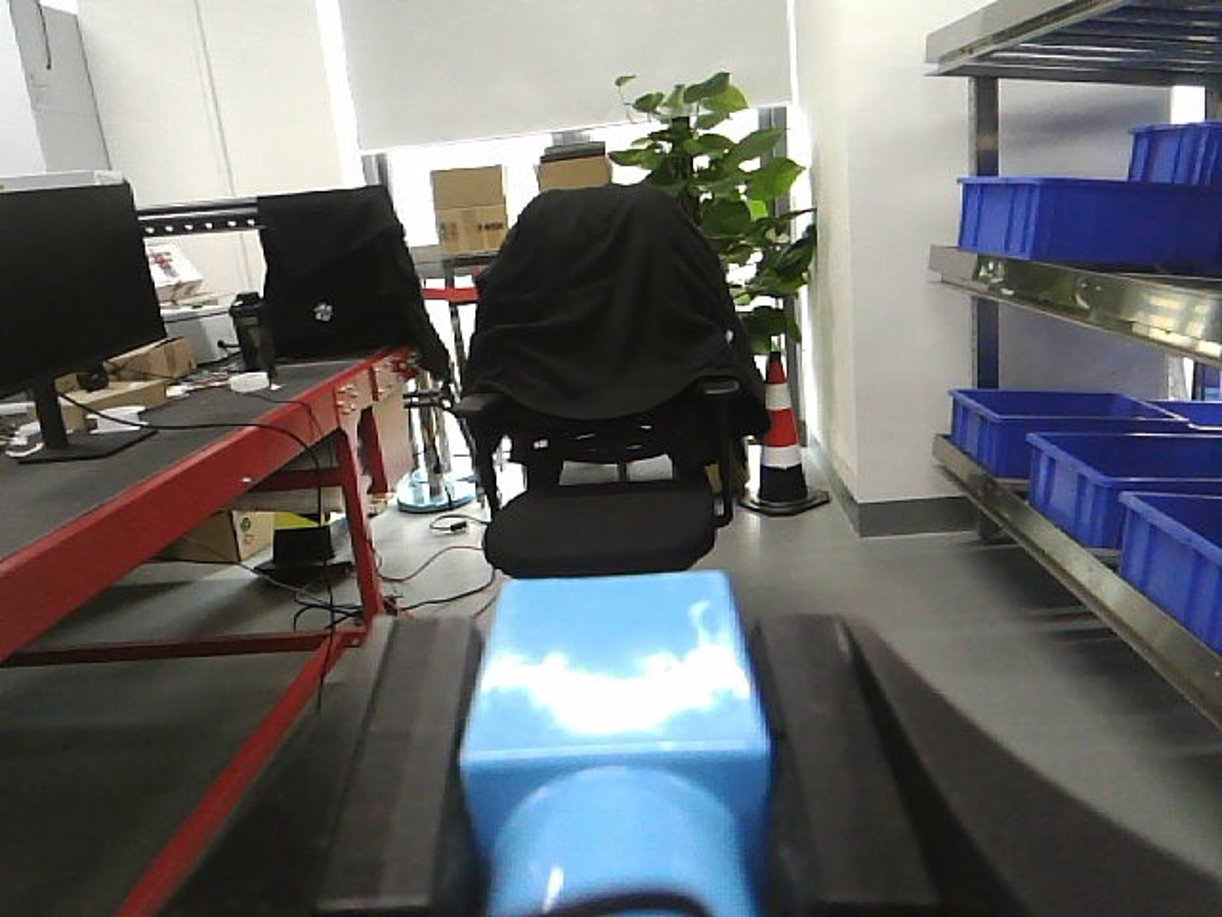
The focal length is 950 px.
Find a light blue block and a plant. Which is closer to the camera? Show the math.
Light blue block: at (615, 726), depth ≈ 8.4 cm
Plant: at (716, 161), depth ≈ 306.8 cm
Compare the depths: 8.4 < 306.8
Closer to the camera: light blue block
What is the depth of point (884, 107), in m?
2.499
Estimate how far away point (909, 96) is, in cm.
248.6
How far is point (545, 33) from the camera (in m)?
3.279
